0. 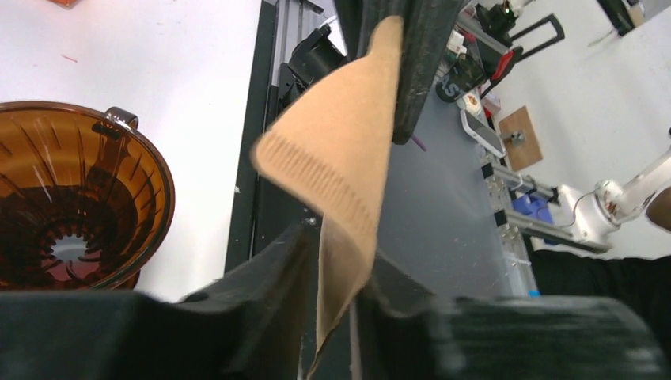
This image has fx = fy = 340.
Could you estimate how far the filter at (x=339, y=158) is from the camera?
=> 0.076 m
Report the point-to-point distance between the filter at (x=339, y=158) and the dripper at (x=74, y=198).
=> 0.210 m
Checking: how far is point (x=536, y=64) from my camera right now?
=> 2.508 m
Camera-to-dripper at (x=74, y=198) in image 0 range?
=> 0.208 m
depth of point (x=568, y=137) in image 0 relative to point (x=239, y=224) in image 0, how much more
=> 1.750 m
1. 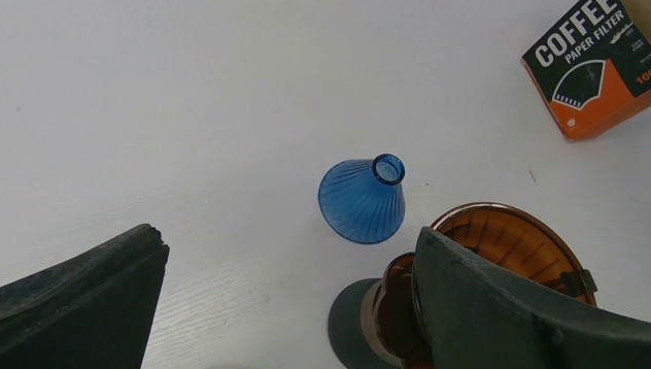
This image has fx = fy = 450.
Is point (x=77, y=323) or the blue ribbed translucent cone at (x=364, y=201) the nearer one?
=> point (x=77, y=323)
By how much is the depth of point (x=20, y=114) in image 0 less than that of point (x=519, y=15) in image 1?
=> 0.486 m
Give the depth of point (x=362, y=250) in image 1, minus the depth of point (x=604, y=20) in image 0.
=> -1.725 m
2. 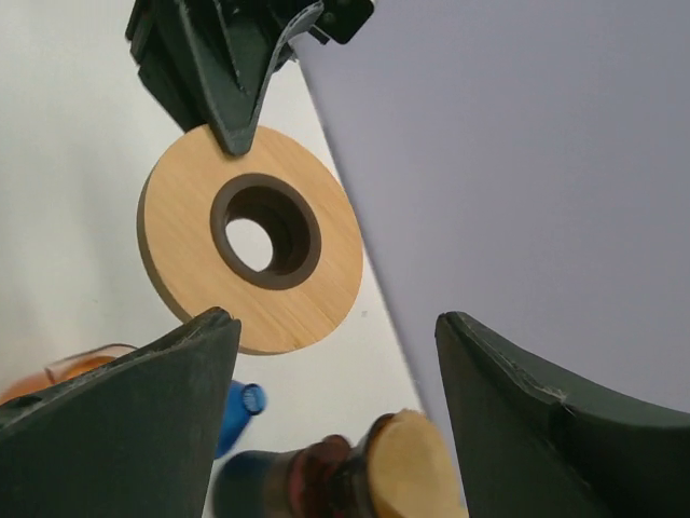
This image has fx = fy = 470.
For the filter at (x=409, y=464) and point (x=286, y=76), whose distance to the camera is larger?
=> point (x=286, y=76)
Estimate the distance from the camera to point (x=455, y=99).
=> 0.772 m
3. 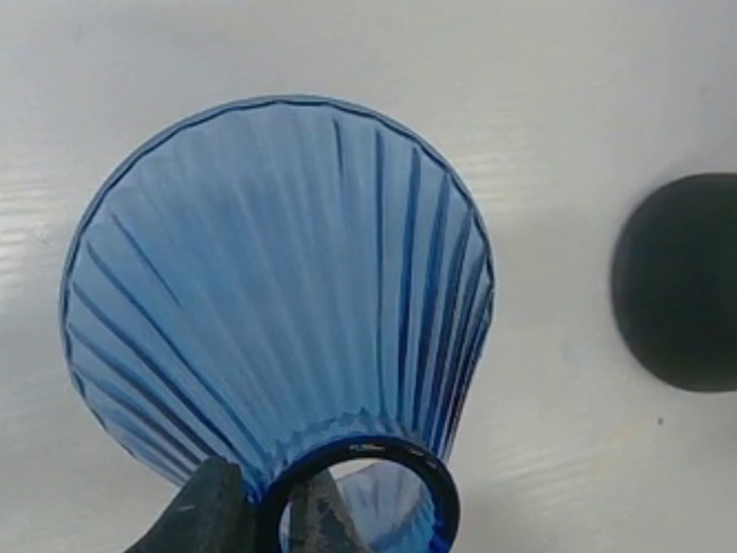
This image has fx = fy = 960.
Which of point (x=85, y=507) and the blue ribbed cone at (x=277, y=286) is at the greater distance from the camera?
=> point (x=85, y=507)
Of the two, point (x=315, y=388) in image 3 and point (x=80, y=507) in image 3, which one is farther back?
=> point (x=80, y=507) in image 3
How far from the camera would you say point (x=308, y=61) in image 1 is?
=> 0.533 m
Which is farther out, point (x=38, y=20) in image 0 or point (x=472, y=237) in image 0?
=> point (x=472, y=237) in image 0
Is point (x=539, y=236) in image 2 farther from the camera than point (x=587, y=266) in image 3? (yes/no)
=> yes
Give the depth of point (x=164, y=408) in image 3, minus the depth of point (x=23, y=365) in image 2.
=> -0.230 m
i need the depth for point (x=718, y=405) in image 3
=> 0.420 m
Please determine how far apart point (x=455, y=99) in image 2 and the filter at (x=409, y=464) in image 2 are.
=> 0.602 m
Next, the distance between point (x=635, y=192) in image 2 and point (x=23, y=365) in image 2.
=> 0.725 m
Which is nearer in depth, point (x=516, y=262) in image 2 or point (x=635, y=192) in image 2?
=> point (x=635, y=192) in image 2
